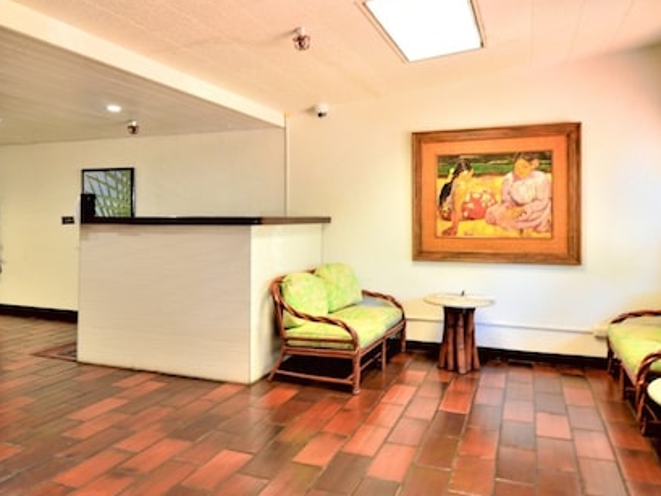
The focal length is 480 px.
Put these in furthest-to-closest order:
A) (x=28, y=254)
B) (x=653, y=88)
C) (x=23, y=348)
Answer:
1. (x=28, y=254)
2. (x=23, y=348)
3. (x=653, y=88)

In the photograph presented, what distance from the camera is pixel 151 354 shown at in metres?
4.32

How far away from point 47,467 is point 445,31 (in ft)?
12.4

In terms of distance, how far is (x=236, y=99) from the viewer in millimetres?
4712

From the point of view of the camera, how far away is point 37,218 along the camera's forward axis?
6.91 m

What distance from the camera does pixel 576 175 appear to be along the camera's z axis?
14.3 feet

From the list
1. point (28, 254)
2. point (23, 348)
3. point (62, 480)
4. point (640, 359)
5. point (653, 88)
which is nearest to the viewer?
point (62, 480)

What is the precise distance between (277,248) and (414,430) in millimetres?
1966

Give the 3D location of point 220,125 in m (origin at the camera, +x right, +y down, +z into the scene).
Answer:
(-1.28, -1.44, 5.51)

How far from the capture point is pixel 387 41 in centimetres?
348

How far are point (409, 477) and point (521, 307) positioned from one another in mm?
2571

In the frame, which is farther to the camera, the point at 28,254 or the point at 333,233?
the point at 28,254

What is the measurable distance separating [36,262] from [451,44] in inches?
250

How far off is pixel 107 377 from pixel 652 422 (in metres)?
4.10

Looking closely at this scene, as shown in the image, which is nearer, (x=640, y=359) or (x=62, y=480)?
(x=62, y=480)

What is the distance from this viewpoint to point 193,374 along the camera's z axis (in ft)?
13.7

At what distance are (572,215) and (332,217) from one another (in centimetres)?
239

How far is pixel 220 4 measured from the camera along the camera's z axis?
9.03 ft

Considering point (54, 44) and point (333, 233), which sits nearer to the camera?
point (54, 44)

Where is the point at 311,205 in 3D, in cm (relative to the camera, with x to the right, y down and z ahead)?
(-22, -49, 544)

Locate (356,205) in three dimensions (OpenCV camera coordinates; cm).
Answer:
(28, -47, 523)

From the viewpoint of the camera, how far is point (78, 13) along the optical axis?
9.14 ft

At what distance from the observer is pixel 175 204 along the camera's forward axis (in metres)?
6.17
